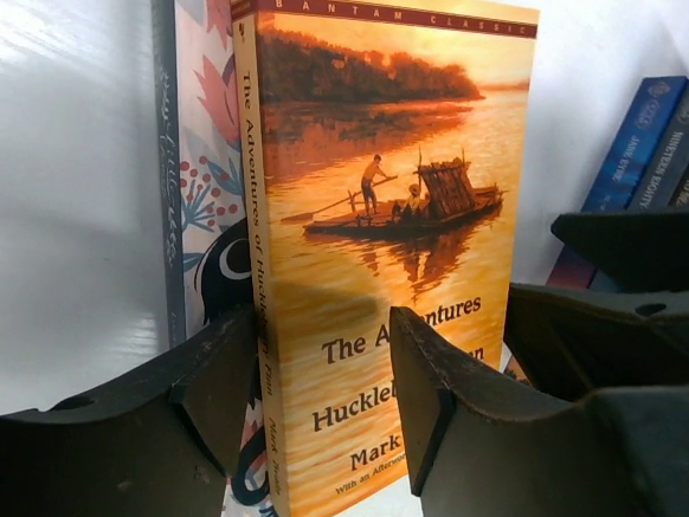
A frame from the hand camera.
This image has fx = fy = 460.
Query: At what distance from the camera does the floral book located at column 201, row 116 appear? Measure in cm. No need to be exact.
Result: Approximately 13 cm
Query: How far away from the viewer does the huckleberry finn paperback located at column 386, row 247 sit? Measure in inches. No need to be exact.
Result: Approximately 6 in
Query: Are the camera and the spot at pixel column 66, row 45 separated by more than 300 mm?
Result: No
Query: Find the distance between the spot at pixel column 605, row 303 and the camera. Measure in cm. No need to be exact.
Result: Approximately 16 cm
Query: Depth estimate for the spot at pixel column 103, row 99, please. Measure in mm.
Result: Approximately 128 mm
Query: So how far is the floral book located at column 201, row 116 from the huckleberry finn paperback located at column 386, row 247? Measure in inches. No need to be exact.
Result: Approximately 3 in
